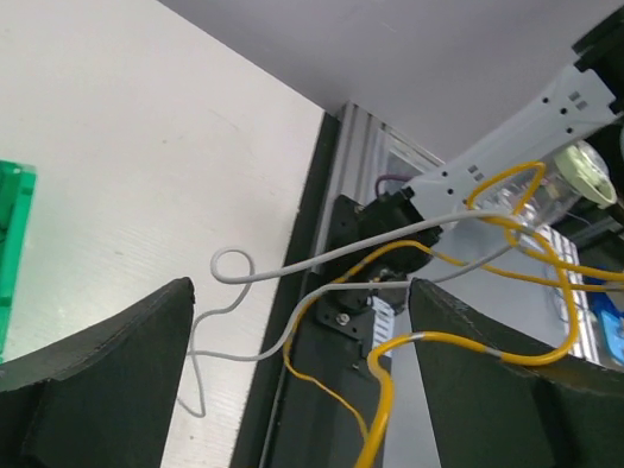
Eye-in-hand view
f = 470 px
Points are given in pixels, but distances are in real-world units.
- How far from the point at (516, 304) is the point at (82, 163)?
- 670 mm.
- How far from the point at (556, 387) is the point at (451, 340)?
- 44 mm.
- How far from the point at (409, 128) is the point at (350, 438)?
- 518 mm.
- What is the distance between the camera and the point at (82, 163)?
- 467 mm.
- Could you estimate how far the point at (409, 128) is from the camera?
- 798 mm.
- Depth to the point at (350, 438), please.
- 486 mm.
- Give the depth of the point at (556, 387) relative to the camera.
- 67 mm.
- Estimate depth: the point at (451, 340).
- 110 mm.
